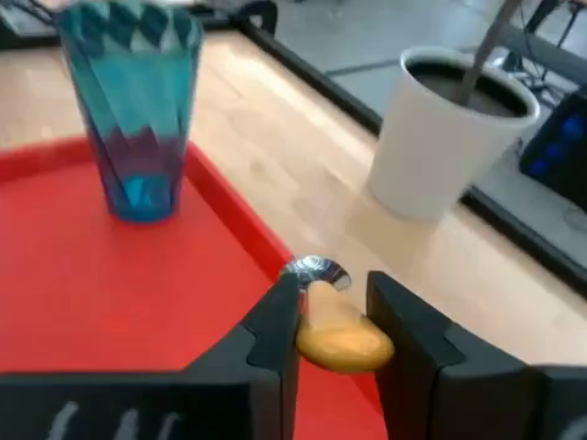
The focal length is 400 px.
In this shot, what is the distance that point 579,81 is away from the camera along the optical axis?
6.742 ft

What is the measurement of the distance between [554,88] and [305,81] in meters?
2.49

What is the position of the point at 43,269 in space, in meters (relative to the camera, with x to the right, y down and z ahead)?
(-0.184, 0.036, 0.287)

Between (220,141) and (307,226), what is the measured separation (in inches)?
5.85

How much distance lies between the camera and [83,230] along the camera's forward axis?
1.045 ft

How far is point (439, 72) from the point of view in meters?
0.41

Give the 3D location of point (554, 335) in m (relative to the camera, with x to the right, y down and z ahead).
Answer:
(0.234, 0.103, 0.353)

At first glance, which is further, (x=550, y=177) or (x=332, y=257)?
(x=550, y=177)

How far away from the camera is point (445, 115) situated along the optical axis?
324 mm

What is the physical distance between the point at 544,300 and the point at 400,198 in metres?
0.17

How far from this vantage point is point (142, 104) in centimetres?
25.3

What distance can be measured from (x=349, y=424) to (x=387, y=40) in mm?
3487

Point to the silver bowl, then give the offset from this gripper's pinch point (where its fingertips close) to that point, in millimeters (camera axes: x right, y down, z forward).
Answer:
[314,271], offset (-3, -3, 15)

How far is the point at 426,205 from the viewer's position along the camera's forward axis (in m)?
0.40

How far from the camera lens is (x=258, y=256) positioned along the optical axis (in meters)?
0.33

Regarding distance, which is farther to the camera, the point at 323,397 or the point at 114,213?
the point at 114,213

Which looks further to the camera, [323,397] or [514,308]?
[514,308]

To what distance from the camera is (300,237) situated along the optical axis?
0.37 m
